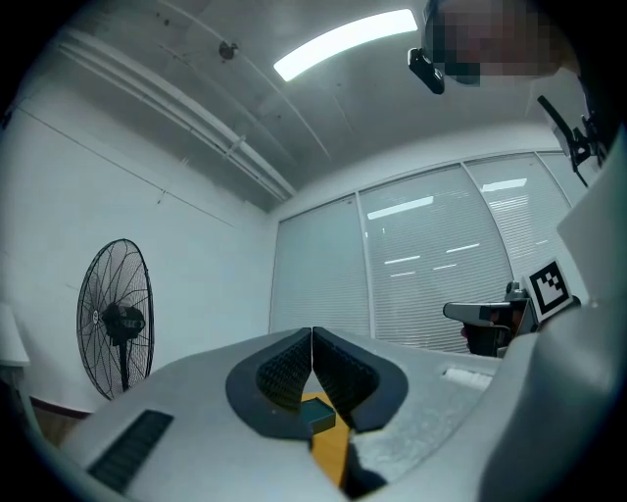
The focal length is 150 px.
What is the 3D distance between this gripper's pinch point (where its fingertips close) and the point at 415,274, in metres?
1.153

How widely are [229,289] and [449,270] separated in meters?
2.024

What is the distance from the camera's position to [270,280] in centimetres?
175.6

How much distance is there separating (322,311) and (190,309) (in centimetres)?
124.0

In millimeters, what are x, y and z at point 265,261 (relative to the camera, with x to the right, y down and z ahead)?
(-641, 135, 1914)

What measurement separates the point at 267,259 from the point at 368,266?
128.5 centimetres

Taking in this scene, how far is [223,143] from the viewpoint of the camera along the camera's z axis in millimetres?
1282

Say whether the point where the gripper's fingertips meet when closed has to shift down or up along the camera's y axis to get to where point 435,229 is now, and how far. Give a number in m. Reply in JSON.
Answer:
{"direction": "up", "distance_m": 0.223}

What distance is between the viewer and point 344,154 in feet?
6.096

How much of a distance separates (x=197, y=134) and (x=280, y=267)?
1797 millimetres

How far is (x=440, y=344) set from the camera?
71.5 centimetres

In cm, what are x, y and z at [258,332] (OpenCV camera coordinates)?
(-65.3, 95.2, 154.0)

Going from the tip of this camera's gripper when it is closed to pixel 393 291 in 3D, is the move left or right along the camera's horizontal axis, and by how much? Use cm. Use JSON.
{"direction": "right", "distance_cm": 59.0}

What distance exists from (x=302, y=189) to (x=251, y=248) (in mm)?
1097

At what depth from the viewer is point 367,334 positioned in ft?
3.295

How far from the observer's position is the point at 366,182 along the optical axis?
1.490m

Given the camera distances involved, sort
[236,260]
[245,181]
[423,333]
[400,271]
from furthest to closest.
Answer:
1. [245,181]
2. [236,260]
3. [400,271]
4. [423,333]

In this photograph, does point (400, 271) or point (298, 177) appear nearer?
point (400, 271)

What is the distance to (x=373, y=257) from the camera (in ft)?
3.938

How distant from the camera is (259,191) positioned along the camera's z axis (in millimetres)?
2289

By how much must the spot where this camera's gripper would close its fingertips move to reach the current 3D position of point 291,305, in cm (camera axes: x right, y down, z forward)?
(-24.5, 51.2, 137.2)

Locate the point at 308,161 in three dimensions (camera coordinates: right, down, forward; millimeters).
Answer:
(-104, -1515, 2273)

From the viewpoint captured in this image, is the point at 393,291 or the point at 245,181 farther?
the point at 245,181

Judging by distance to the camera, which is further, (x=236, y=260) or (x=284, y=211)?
(x=284, y=211)

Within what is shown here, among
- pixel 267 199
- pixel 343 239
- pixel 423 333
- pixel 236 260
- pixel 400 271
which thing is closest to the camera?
pixel 423 333

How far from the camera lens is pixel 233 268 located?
1.598 metres

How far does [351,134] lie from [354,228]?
5.254 feet
